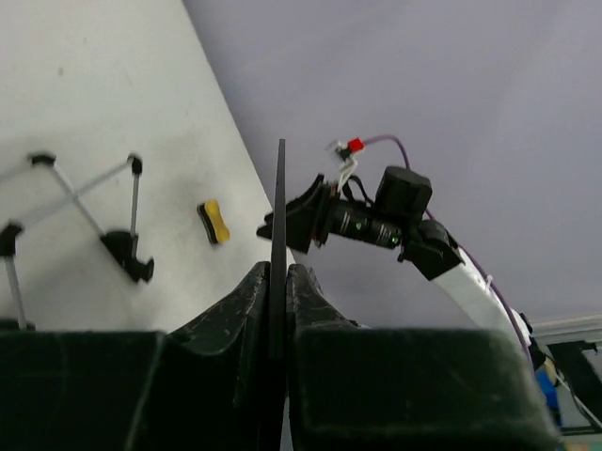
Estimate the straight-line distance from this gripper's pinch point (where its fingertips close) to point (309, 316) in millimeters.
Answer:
61

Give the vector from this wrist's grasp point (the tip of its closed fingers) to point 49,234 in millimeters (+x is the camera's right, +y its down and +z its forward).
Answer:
(-237, -11, 213)

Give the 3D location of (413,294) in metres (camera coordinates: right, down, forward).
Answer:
(0.303, 0.166, 0.935)

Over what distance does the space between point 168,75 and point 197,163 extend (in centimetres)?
15.8

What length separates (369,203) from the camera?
558 mm

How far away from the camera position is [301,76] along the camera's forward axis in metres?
0.781

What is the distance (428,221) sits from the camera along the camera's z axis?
0.568m

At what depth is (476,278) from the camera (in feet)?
1.774

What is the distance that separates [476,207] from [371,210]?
1.251 ft

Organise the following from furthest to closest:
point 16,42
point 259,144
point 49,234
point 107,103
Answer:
point 259,144, point 107,103, point 16,42, point 49,234

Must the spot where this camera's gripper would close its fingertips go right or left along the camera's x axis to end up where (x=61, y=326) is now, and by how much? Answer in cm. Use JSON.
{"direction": "left", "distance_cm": 21.7}

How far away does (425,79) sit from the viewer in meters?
0.728

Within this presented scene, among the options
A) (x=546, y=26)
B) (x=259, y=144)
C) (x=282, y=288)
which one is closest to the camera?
(x=282, y=288)

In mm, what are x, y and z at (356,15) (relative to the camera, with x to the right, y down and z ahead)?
(121, -417, 715)

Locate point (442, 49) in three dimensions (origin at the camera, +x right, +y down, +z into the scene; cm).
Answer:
(28.5, -34.5, 70.1)

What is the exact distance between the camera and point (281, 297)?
0.384 ft

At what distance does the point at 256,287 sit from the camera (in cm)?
11.2

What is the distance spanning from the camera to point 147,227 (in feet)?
1.598

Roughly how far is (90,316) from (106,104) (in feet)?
0.901

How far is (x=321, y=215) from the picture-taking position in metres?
0.513

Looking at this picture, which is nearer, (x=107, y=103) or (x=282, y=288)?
(x=282, y=288)

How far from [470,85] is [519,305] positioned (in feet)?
1.681

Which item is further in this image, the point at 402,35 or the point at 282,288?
the point at 402,35

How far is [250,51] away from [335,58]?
182 mm

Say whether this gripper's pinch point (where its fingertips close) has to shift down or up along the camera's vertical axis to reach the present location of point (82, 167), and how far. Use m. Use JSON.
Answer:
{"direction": "up", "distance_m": 0.087}

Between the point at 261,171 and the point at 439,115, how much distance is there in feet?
1.335

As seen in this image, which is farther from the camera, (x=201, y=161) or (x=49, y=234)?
(x=201, y=161)
